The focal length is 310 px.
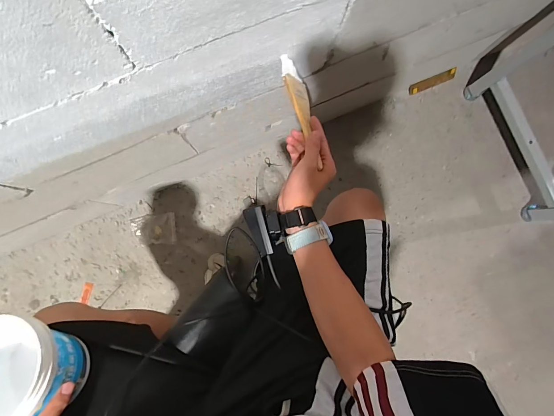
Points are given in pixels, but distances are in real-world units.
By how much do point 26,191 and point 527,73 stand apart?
1.550 meters

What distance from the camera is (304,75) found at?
0.591 m

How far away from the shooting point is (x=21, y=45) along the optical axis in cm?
28.2

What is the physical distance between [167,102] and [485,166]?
1.033 m

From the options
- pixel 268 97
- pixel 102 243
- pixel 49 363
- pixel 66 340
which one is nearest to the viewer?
pixel 49 363

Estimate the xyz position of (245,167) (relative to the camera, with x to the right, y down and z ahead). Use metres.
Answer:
(-0.100, -0.125, 0.969)

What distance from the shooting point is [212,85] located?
49.2 centimetres

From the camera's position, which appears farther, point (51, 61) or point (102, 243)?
point (102, 243)

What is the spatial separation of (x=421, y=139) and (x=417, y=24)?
48.2 cm

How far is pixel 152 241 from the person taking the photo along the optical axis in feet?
3.036

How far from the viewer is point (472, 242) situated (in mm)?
1047

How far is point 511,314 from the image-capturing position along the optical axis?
1116 millimetres

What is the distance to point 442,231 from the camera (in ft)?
3.409

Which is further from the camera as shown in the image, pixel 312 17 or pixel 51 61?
pixel 312 17

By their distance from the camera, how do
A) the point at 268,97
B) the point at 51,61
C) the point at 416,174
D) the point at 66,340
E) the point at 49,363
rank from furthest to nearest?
the point at 416,174
the point at 268,97
the point at 66,340
the point at 49,363
the point at 51,61

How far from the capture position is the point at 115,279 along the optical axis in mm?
908

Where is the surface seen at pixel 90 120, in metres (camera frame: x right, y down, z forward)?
(-0.263, -0.123, 0.440)

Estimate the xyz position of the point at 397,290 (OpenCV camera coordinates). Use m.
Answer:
(0.387, 0.263, 1.007)

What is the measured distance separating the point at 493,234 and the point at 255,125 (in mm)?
894

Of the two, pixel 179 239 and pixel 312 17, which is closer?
pixel 312 17

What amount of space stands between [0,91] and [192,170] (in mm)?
625

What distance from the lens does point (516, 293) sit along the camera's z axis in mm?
1087

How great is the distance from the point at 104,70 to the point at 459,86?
1.112 meters
